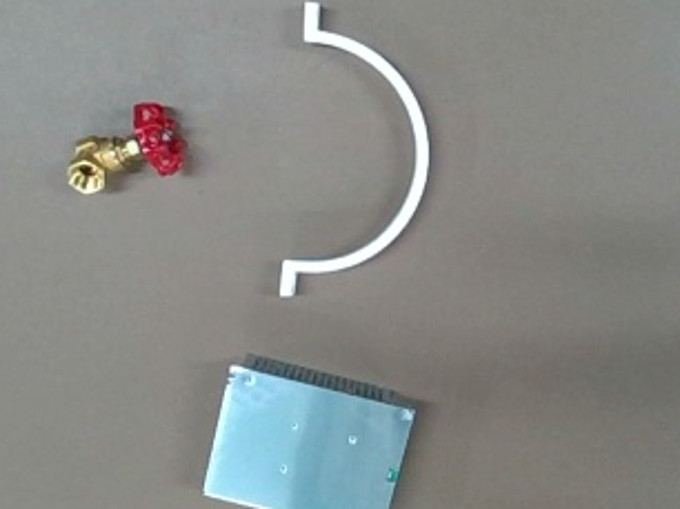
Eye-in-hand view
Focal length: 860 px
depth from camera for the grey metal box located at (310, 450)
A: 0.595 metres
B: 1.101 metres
A: 0.595 metres
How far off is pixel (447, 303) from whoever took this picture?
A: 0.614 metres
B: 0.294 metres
A: 0.614 metres
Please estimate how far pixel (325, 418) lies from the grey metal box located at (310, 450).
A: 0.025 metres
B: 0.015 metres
A: 0.025 metres
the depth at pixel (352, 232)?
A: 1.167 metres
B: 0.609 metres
B: 0.609 metres
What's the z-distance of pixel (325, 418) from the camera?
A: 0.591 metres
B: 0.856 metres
A: 0.591 metres
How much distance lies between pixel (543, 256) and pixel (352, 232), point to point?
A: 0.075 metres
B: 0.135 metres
B: 0.135 metres
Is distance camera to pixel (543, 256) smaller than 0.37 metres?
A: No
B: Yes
A: No
